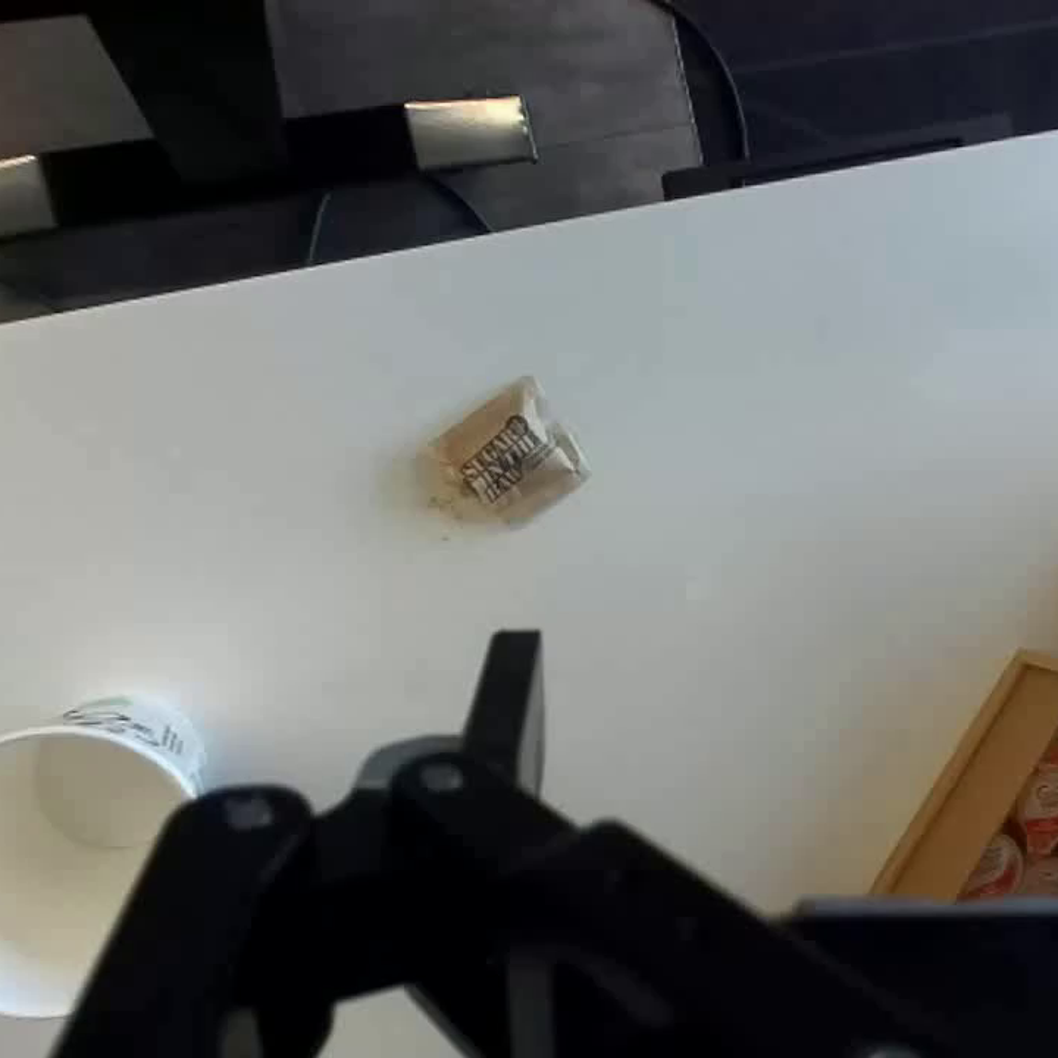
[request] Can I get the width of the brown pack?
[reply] Around 6.2 cm.
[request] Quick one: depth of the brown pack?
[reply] Around 44.7 cm.
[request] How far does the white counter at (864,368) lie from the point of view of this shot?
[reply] Around 49.4 cm.
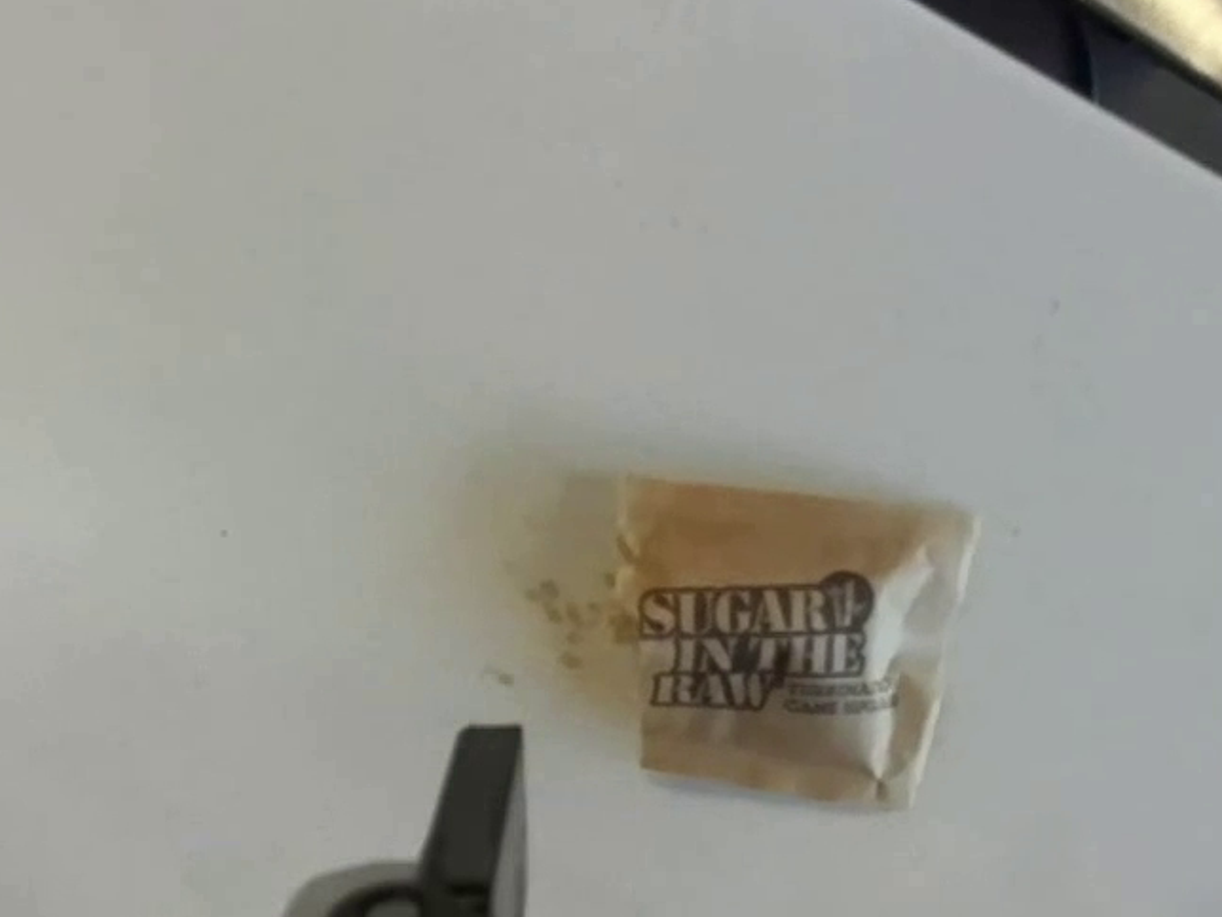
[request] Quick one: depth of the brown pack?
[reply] Around 20.9 cm.
